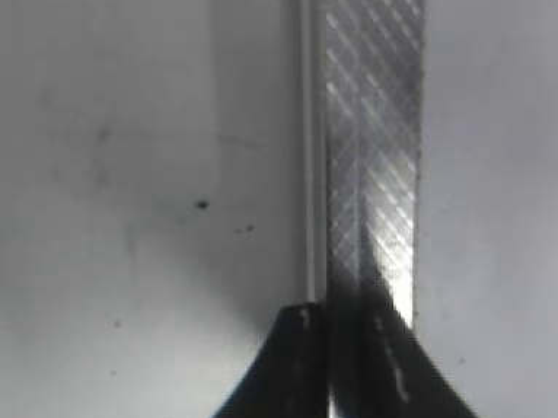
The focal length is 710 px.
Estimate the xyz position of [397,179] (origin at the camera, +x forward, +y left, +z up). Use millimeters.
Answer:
(114, -19, 5)

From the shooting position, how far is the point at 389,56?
107 mm

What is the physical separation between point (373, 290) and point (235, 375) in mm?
31

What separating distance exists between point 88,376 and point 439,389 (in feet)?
0.211

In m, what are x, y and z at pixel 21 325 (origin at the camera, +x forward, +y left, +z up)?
(0.121, 0.042, -0.019)

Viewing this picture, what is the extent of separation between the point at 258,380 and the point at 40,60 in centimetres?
5.6

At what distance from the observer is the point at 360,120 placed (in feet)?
0.359

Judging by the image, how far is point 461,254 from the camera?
0.128 meters

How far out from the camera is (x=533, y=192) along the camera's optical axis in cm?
12.5

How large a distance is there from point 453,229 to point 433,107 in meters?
0.023

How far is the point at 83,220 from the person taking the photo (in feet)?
0.382

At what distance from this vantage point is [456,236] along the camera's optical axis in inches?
4.97

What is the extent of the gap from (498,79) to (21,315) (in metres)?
0.087

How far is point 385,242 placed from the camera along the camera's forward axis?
0.383ft

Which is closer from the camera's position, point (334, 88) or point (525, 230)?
point (334, 88)

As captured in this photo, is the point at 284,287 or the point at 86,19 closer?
the point at 86,19

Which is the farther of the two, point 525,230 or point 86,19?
point 525,230

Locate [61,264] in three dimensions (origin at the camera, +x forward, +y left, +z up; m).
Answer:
(0.119, 0.035, -0.009)

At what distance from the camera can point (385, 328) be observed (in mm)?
106

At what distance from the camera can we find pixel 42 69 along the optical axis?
0.350 feet

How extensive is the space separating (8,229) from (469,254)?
3.06 inches
